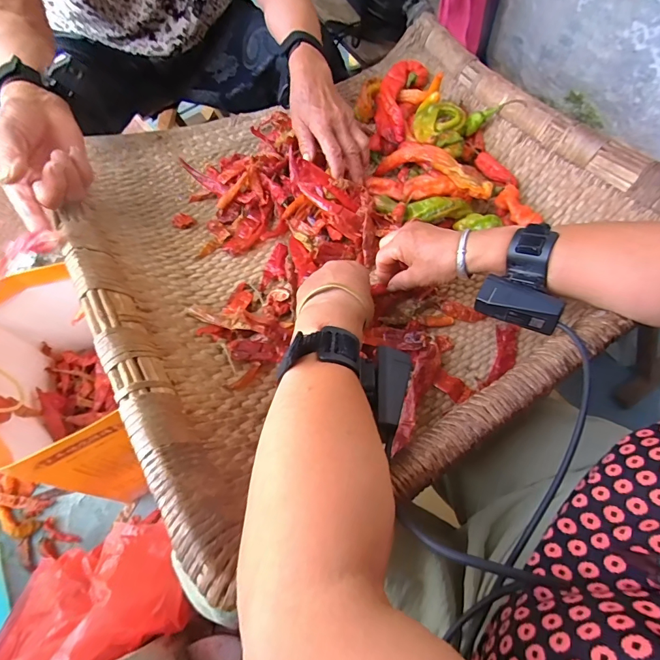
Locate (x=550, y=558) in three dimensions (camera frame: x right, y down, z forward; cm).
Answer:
(14.3, 14.5, 24.9)

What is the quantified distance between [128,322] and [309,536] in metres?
0.26

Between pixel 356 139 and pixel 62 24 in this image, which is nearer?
pixel 356 139

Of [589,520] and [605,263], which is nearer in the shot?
[589,520]

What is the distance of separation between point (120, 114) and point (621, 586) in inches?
39.32

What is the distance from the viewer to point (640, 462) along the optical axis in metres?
0.24

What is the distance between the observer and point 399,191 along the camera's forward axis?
0.52m

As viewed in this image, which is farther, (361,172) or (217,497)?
(361,172)

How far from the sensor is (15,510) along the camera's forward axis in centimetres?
72.9

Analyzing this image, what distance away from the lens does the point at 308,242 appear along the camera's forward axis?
475mm

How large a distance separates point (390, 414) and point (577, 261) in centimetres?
19.8

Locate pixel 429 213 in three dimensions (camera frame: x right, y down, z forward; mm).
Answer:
(127, -148, 482)

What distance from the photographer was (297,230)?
1.631ft

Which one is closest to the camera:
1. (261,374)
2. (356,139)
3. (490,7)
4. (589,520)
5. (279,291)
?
(589,520)

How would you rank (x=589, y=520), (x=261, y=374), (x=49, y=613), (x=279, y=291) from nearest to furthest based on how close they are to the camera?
(x=589, y=520)
(x=261, y=374)
(x=279, y=291)
(x=49, y=613)

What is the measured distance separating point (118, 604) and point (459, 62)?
34.26 inches

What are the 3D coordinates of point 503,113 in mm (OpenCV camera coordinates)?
(251, -313, 534)

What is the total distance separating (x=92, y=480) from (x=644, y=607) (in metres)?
0.63

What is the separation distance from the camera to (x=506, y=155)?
53.6cm

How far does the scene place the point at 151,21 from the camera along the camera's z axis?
684 mm

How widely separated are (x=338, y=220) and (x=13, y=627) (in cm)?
68.9

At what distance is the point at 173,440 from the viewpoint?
0.952 feet

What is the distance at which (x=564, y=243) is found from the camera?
318 mm
